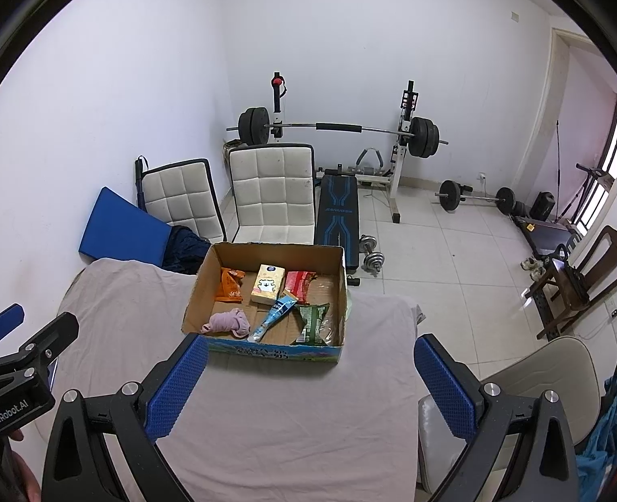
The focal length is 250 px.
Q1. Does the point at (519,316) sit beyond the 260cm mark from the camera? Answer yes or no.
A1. no

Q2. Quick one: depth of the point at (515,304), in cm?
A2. Its depth is about 123.0cm.

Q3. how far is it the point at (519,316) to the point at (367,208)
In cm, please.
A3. 140.4cm

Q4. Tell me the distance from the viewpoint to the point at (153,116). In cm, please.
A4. The camera is 88.1cm from the point at (153,116).

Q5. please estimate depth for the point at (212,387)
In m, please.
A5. About 0.417m from the camera.

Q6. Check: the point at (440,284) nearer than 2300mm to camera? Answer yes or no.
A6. yes

